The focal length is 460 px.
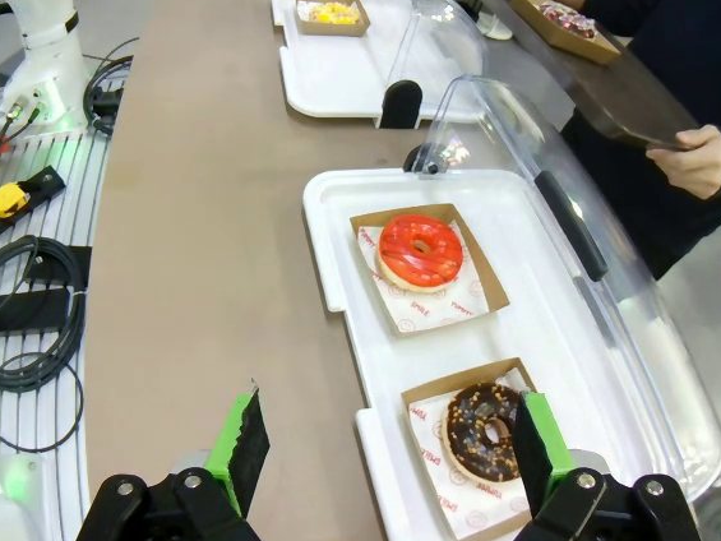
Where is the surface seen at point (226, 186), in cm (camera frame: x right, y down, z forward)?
(-15.8, -9.8, 52.3)

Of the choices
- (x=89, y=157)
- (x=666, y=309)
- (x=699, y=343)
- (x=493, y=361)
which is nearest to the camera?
(x=666, y=309)

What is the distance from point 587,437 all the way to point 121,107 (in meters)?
0.725

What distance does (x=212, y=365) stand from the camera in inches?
15.77

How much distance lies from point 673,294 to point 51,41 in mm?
2378

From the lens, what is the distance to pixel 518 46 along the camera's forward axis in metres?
2.762

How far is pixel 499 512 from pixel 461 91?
0.402 m

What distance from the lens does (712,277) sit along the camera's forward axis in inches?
76.75

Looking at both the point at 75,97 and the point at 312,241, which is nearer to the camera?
the point at 312,241

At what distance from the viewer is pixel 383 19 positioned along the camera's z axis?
0.848 m

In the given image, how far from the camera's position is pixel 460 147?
1.732 ft

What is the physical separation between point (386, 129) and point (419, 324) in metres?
0.314

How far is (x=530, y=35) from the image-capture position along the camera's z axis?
48.0 cm

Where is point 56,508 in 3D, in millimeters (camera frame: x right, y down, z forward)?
(-356, 273, 402)

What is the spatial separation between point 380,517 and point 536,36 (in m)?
0.537

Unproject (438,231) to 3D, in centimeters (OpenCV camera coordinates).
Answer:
(8.3, -4.2, 48.5)

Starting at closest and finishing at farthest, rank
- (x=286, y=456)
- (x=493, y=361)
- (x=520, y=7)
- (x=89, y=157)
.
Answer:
(x=286, y=456), (x=493, y=361), (x=520, y=7), (x=89, y=157)

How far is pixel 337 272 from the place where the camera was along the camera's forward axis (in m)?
0.448

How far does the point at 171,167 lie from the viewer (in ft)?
1.730

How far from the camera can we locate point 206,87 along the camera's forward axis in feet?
2.064

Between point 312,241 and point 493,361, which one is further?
point 312,241

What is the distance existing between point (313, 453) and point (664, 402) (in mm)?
278

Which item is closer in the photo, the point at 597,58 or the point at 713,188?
the point at 713,188
